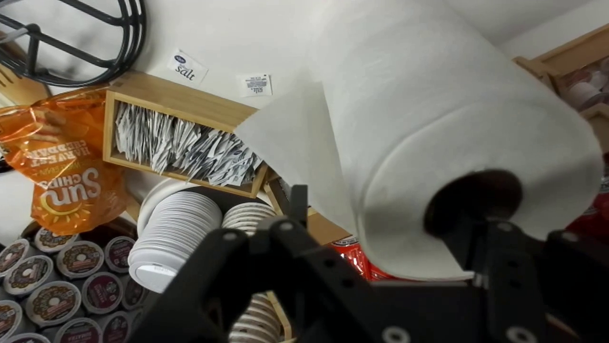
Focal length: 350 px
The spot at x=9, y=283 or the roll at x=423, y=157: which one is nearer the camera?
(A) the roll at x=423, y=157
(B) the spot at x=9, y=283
(A) the roll at x=423, y=157

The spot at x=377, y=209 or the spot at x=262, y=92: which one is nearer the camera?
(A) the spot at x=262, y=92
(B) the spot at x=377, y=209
(B) the spot at x=377, y=209

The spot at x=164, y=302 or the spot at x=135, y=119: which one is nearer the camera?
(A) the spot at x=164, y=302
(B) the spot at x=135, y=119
(A) the spot at x=164, y=302

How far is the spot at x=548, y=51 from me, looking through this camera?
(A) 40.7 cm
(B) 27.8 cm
(A) 40.7 cm

